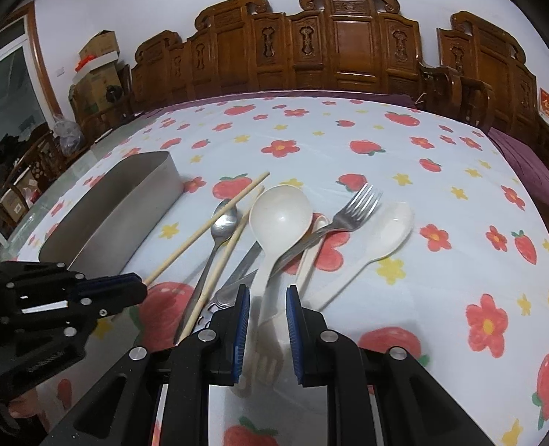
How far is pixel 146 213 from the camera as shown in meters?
0.226

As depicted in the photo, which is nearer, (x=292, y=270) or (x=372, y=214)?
(x=292, y=270)

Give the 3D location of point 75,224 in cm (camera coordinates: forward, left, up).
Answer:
(22.3, 27.4, 0.4)

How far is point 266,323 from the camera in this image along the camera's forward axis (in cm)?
14.6

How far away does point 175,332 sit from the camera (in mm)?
148

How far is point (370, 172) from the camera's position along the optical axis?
0.258 m

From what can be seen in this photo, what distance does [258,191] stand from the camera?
0.255m

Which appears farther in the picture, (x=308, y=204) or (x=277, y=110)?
(x=277, y=110)

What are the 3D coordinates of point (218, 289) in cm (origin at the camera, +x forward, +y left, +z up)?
(17.2, 4.5, -5.3)

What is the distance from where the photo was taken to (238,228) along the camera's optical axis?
0.698 feet

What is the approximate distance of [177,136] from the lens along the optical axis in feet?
1.504

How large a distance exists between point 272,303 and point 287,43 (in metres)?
1.312

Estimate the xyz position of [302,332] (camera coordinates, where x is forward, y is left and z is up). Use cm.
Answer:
(8.1, -1.1, -4.3)

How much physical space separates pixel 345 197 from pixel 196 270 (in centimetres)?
16.5

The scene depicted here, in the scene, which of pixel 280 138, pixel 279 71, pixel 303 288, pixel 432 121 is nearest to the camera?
pixel 303 288

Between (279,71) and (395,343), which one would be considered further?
(279,71)

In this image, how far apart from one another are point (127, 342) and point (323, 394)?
0.160 meters

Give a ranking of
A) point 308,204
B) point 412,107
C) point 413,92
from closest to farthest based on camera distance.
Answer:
point 308,204 → point 412,107 → point 413,92

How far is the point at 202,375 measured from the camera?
0.184 feet

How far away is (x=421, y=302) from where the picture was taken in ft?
0.453

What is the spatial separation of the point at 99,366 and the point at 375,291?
0.244m

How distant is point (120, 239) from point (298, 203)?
18.1 centimetres

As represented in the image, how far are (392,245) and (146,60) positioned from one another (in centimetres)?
207.5
